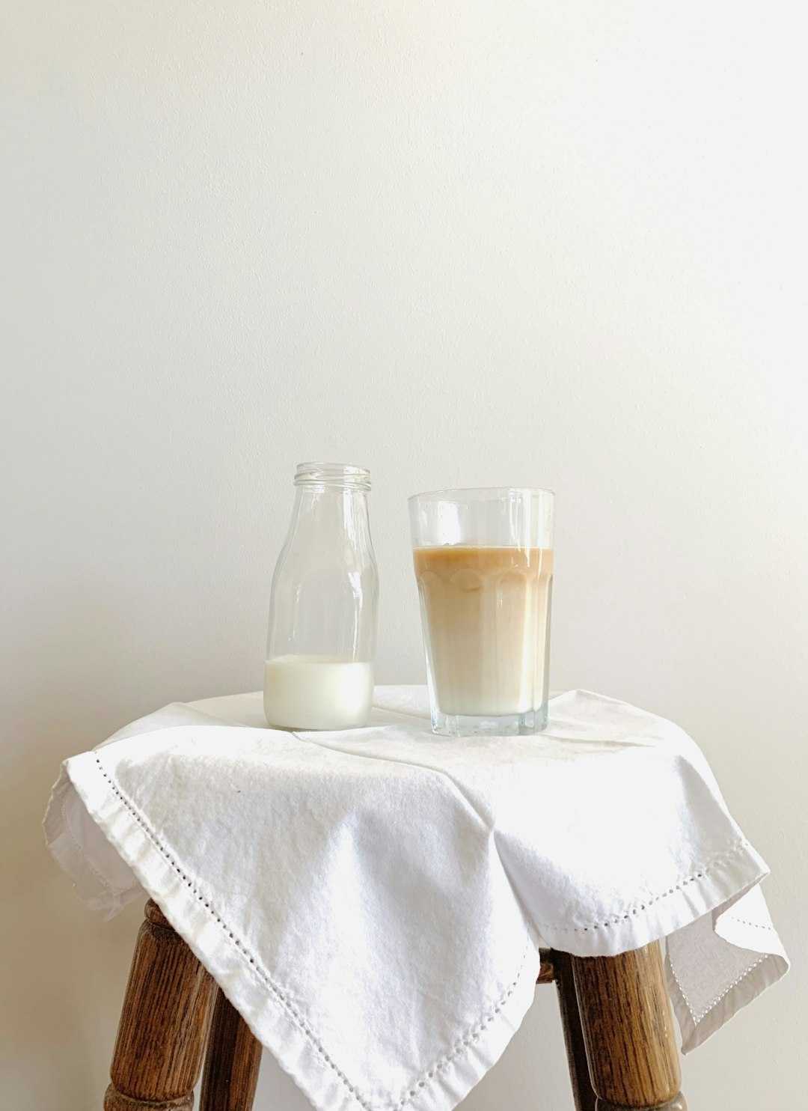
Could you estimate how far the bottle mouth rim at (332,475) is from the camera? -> Roughly 75.2 centimetres.
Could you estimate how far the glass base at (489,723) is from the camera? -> Roughly 70.9 centimetres.
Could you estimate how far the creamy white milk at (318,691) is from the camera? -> Roughly 71.4 centimetres.
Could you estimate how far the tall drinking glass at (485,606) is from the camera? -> Roughly 70.8 centimetres.
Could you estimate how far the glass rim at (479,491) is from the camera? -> Roughly 70.6 centimetres.
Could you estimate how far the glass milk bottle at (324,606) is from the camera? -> Roughly 75.0 centimetres.
